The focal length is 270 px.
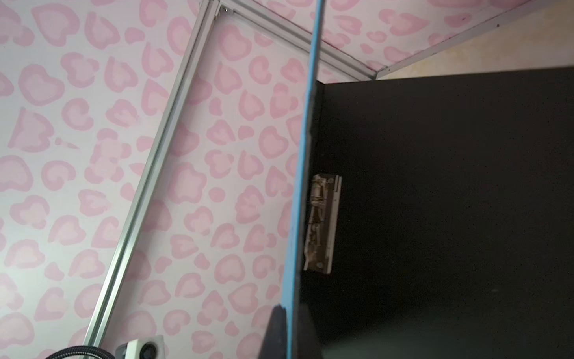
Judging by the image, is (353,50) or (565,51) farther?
(353,50)

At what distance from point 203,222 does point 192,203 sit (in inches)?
1.83

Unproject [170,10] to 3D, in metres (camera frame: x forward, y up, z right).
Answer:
(0.537, 0.328, -0.241)

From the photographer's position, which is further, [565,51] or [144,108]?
[144,108]

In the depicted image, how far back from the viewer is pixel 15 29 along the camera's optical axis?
476 millimetres

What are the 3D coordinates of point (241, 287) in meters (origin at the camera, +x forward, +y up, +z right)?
(0.645, -0.240, -0.109)

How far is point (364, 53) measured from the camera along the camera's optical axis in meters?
0.58

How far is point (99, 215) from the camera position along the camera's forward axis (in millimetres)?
549

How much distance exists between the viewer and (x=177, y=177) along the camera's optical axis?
579mm

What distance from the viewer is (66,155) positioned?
0.52 metres

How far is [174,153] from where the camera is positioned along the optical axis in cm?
57.1

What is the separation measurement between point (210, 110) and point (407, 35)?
41.5cm

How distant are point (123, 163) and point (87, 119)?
0.335 feet

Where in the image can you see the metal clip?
(320, 223)

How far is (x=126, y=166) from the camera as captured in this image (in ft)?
1.81

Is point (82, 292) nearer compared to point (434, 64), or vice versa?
point (434, 64)

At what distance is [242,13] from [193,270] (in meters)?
0.54

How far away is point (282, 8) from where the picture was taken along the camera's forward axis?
537 millimetres
